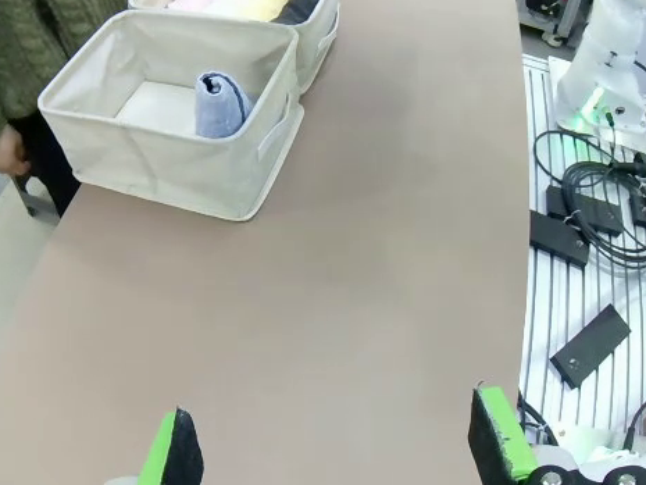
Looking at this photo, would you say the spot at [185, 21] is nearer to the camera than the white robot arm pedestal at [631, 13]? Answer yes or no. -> yes
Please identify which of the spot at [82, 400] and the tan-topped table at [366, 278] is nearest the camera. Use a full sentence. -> In the depth comparison of the spot at [82, 400] and the tan-topped table at [366, 278], the closer one is the spot at [82, 400].
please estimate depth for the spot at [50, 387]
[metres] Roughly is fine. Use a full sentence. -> The z-distance from the camera to the spot at [50, 387] is 0.49 metres.
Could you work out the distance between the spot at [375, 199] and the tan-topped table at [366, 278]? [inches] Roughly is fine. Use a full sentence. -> The distance from the spot at [375, 199] to the tan-topped table at [366, 278] is 4 inches.
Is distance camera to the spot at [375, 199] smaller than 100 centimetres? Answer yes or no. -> yes
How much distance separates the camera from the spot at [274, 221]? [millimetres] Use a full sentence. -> In this image, the depth of the spot at [274, 221] is roughly 611 millimetres.
